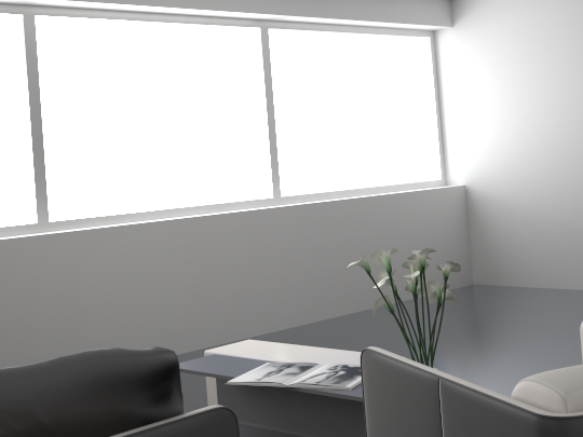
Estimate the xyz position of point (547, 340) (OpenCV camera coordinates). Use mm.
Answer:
(1535, 724, 5828)

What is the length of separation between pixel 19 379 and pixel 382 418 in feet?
3.31

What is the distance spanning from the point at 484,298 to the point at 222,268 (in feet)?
7.57

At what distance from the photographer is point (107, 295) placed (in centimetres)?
584

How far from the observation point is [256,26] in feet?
22.9

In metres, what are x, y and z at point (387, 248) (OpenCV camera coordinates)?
(0.76, 0.23, 7.64)

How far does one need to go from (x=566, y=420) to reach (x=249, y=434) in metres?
2.53

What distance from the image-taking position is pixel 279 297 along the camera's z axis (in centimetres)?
682

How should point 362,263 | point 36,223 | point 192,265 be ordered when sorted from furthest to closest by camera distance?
point 192,265, point 36,223, point 362,263

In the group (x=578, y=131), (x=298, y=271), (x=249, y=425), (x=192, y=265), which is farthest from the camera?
(x=578, y=131)

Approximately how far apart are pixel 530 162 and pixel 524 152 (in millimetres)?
98

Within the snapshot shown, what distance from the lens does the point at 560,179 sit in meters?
7.70

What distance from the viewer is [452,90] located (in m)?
8.36

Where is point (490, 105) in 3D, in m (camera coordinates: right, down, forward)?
(1.69, -0.97, 8.10)

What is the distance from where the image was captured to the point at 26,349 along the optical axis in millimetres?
5461

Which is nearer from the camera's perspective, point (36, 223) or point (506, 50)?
point (36, 223)

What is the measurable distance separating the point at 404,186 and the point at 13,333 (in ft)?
12.6

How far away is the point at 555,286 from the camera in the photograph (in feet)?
25.7

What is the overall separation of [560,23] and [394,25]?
4.36 ft

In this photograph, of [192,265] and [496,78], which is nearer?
[192,265]

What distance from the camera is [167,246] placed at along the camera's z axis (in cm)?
615

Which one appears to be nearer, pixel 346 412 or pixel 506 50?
pixel 346 412

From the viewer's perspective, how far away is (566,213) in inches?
303
